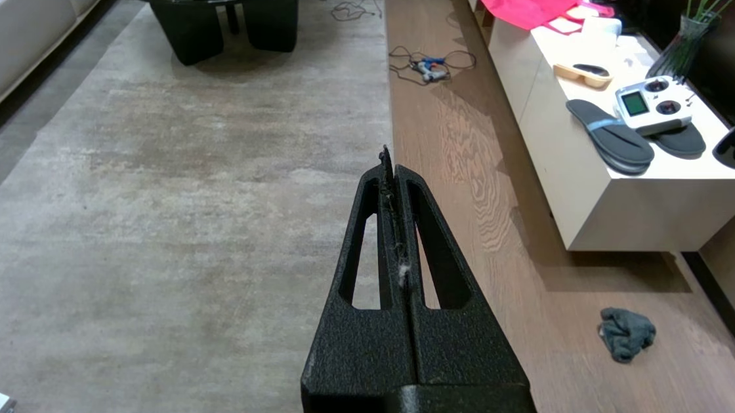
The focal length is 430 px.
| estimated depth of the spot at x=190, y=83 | 1.9 m |
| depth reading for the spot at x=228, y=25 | 2.2 m |
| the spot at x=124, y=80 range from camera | 1.9 m |
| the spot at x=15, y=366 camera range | 1.1 m |
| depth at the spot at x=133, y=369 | 1.1 m |
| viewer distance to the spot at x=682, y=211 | 1.1 m |
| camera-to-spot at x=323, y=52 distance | 2.1 m |
